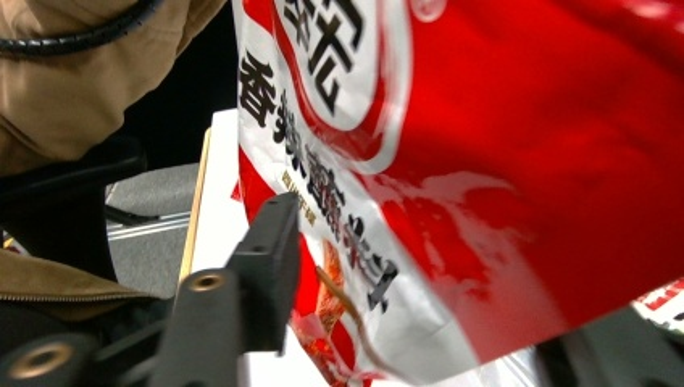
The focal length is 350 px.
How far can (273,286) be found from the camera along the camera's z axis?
0.07 m

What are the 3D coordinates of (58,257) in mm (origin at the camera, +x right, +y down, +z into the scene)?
(-292, 66, 360)

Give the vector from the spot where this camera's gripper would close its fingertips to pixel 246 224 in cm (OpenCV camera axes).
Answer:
(-8.9, 2.0, 18.2)

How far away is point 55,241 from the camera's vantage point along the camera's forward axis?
1.154 feet

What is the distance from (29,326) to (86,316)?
46 millimetres

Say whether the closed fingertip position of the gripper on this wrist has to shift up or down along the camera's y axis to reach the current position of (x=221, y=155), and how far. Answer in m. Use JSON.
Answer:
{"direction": "up", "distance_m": 0.048}

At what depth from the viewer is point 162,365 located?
0.05 metres

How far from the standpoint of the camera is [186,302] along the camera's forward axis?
0.219ft

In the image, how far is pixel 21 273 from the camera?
0.932 ft

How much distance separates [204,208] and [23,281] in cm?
15.0

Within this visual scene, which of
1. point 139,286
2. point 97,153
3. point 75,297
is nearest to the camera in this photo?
point 75,297

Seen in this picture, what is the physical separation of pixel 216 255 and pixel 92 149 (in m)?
0.20

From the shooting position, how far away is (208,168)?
0.37 metres

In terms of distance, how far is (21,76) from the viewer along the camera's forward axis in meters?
0.26

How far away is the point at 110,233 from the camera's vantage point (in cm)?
130.3

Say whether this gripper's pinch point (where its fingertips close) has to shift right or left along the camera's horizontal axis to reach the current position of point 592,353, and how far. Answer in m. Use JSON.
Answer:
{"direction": "right", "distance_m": 0.028}

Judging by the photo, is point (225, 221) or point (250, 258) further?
point (225, 221)

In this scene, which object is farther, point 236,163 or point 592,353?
point 236,163

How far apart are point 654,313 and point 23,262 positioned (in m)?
0.44

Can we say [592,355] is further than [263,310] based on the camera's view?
No

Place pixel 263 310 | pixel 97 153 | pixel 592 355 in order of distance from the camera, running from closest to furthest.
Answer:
pixel 592 355, pixel 263 310, pixel 97 153

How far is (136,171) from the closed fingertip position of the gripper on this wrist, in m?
0.34

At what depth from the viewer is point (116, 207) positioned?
1423 mm

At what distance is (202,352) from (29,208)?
14.61 inches

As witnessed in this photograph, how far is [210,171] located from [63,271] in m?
0.16

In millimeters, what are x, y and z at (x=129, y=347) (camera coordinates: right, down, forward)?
(-41, 30, 67)

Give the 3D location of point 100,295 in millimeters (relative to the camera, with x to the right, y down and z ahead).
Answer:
(-225, 96, 325)
